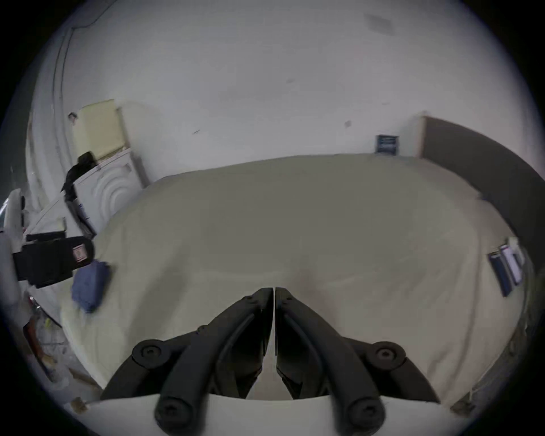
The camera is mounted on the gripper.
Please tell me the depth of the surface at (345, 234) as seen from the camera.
The surface at (345, 234) sits about 13.3 inches away.
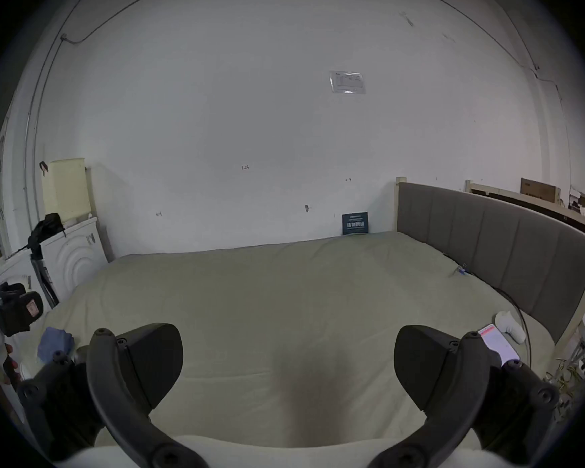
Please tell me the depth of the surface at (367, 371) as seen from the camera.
The surface at (367, 371) sits about 12.6 inches away.
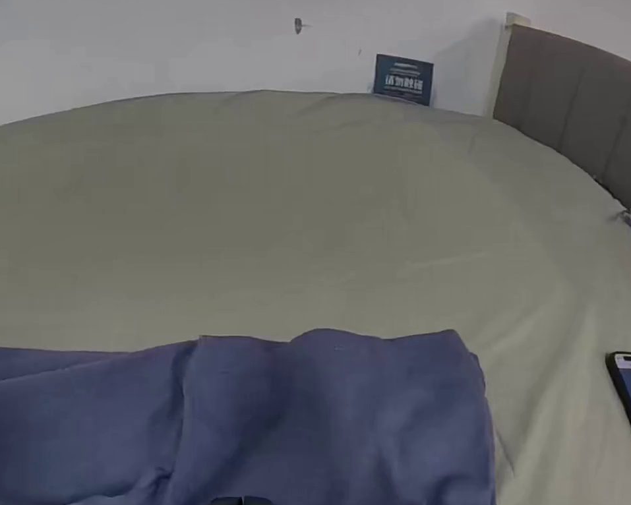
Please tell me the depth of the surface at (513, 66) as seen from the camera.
The surface at (513, 66) sits about 35.8 inches away.
